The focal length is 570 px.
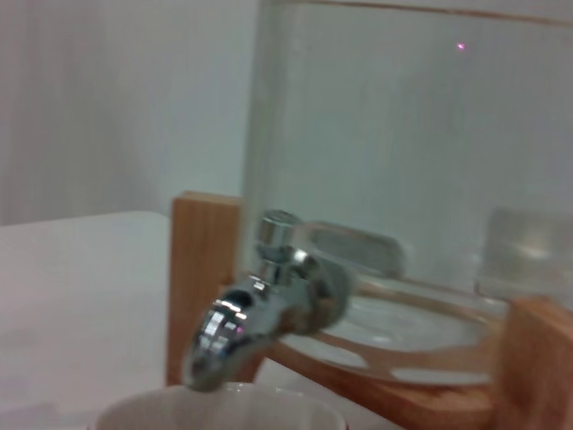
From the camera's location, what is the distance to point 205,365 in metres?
0.179

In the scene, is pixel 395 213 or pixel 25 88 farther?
pixel 25 88

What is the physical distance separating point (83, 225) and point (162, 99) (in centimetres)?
16.9

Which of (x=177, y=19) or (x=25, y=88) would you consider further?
(x=25, y=88)

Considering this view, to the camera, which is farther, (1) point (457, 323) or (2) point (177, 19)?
(2) point (177, 19)

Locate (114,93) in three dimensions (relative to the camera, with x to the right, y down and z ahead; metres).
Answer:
(-0.221, -0.156, 0.746)

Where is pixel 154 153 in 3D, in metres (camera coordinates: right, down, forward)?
(-0.160, -0.075, 0.697)

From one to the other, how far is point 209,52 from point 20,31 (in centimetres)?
50.7

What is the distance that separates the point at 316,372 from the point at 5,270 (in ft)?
1.293

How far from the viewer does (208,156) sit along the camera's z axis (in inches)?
24.40

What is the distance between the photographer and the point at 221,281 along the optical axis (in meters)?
0.281

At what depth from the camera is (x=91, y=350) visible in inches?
15.96

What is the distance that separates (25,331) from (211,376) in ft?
0.969

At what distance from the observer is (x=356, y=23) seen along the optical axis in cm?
18.9

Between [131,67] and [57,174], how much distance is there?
298 mm

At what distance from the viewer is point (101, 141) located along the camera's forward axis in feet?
2.601

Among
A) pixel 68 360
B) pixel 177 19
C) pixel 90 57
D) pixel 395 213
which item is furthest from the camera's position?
pixel 90 57

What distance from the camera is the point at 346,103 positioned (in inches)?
7.70

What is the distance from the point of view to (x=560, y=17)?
0.205 m

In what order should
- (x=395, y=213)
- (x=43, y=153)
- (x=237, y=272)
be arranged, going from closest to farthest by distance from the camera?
1. (x=395, y=213)
2. (x=237, y=272)
3. (x=43, y=153)

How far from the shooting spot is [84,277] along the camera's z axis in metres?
0.518

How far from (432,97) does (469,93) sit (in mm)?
15

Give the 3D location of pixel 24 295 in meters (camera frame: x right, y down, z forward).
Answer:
(-0.214, 0.066, 0.475)
